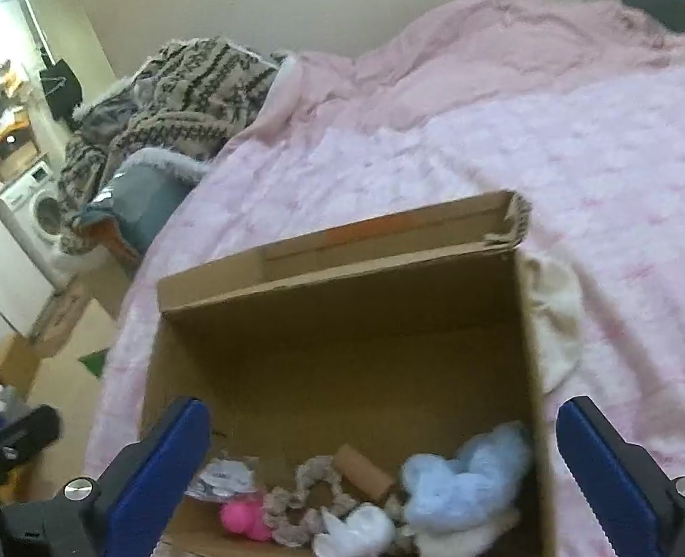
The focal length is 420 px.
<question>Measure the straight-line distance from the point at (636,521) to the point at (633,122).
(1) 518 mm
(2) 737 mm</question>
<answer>2</answer>
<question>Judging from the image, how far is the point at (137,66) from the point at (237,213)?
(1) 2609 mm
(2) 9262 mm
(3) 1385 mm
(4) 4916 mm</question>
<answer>3</answer>
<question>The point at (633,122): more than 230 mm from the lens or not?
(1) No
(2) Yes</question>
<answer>2</answer>
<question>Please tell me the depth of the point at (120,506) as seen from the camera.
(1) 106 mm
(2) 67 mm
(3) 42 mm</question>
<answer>2</answer>
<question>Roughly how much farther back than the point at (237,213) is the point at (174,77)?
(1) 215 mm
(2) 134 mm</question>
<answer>1</answer>
